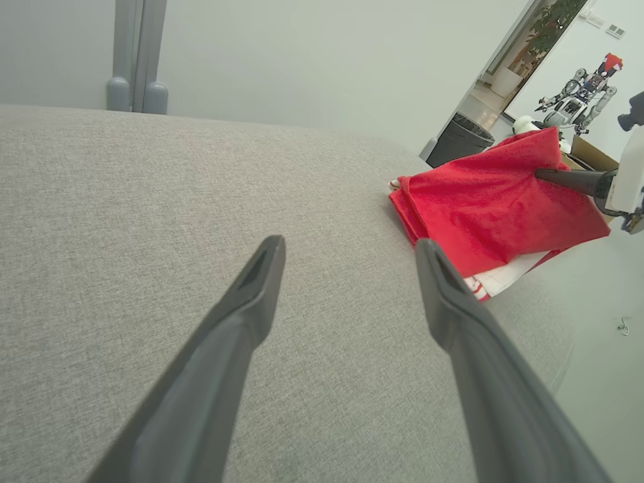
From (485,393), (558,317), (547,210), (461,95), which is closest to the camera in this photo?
(485,393)

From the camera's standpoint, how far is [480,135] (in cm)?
130.8

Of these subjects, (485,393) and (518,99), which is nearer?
(485,393)

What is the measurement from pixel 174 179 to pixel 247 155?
0.10m

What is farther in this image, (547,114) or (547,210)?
(547,114)

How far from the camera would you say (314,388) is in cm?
22.1

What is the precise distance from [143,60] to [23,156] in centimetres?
48.5

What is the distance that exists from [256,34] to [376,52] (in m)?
0.33

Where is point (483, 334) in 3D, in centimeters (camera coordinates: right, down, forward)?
(3.5, 2.0, 7.0)

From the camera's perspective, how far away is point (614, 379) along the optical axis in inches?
39.39

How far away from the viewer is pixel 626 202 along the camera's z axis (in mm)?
269

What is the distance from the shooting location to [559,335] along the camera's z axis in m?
0.42

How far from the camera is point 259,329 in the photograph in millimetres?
83

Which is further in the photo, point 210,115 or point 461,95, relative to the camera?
point 461,95

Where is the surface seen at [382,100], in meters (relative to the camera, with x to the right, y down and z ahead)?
(0.186, -0.434, 0.983)

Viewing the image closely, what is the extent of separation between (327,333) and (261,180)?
7.07 inches

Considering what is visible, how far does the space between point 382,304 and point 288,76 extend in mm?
692

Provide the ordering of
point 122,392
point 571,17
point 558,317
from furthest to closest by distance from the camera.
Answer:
point 571,17
point 558,317
point 122,392

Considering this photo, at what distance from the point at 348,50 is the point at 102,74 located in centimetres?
54.6

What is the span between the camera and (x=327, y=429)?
0.21 metres

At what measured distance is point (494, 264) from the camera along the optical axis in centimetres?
36.9

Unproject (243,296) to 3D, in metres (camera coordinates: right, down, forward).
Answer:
(-0.019, 0.013, 0.081)

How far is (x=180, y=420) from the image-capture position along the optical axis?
2.23 inches
